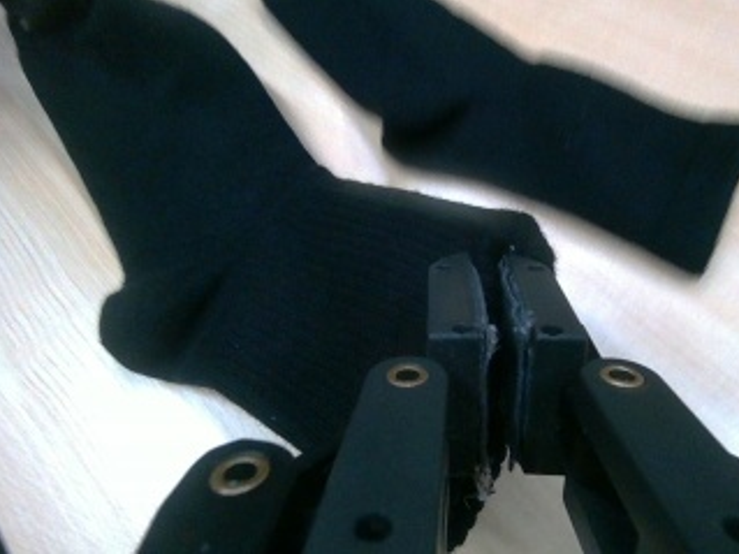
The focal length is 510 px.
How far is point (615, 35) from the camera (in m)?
0.238
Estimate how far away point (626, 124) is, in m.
0.207
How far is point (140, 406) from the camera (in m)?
0.161
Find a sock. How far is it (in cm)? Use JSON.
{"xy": [494, 119], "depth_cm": 21.0}
